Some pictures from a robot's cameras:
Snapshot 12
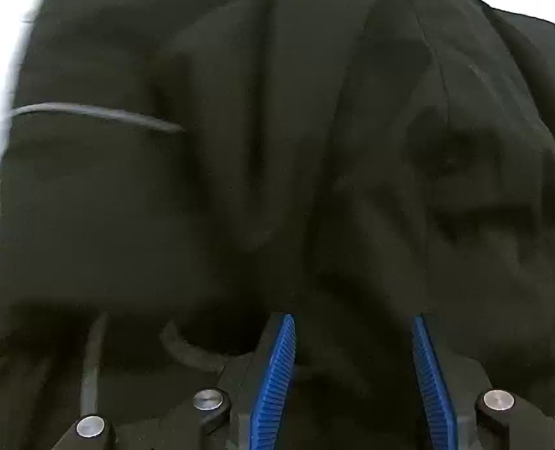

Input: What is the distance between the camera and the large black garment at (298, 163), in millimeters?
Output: 144
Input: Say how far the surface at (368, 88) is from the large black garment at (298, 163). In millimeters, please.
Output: 45
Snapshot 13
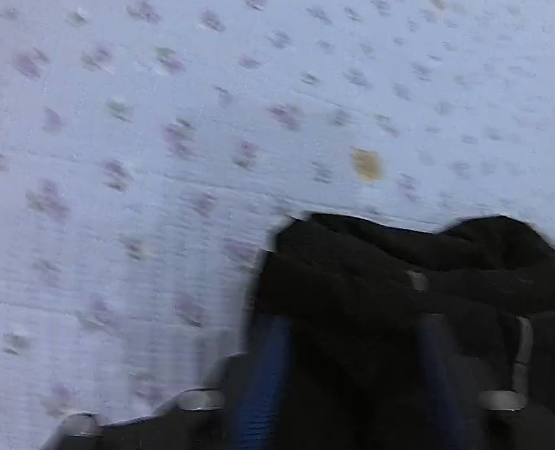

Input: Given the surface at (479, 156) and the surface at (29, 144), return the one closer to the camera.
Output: surface at (29, 144)
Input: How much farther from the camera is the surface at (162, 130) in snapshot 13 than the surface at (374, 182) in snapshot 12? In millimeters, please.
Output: 47
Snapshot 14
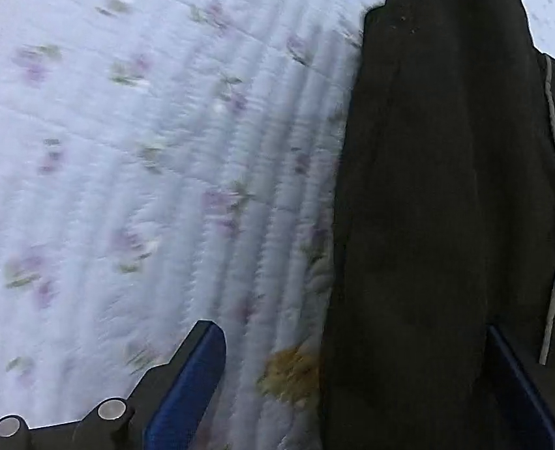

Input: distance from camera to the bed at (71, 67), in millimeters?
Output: 111
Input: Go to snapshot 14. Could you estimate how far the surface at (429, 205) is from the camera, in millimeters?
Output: 100
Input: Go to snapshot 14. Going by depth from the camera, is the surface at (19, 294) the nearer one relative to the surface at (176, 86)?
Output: yes
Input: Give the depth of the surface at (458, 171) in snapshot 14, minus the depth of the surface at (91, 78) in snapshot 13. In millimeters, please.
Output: -76
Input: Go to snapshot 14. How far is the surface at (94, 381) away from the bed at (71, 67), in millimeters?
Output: 95
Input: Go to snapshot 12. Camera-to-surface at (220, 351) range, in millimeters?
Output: 167
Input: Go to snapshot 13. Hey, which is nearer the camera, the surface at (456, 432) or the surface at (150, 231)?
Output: surface at (456, 432)
